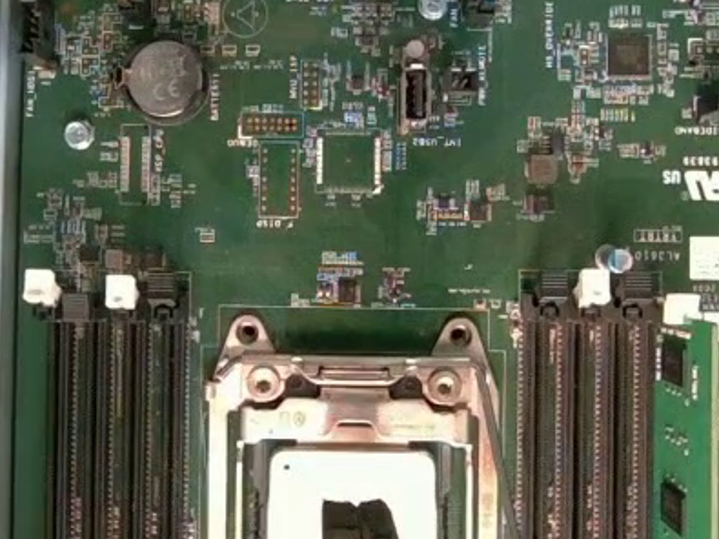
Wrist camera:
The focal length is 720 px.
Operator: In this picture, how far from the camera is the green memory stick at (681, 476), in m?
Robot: It's 0.175 meters away.
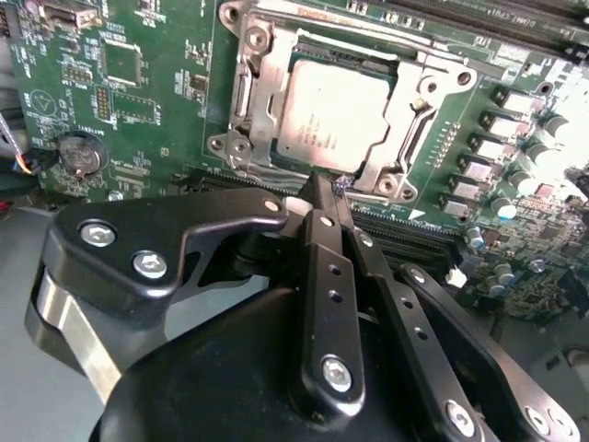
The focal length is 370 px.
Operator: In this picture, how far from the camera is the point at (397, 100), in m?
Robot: It's 0.144 meters away.
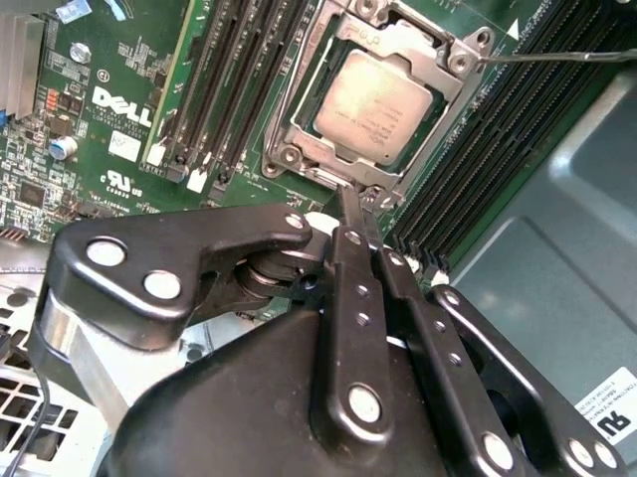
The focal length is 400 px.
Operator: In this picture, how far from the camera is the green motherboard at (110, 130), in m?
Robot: It's 0.181 meters away.
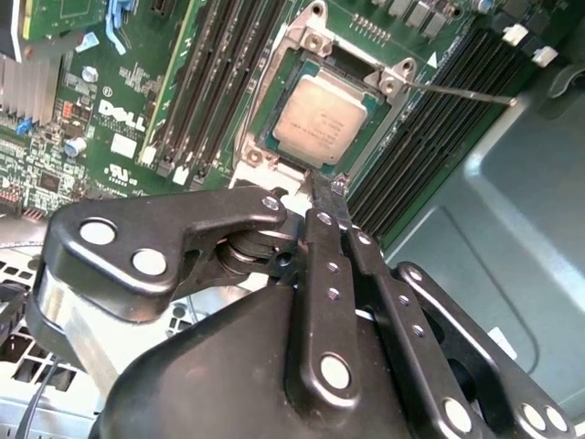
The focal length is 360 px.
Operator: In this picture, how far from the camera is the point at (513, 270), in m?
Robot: It's 0.161 meters away.
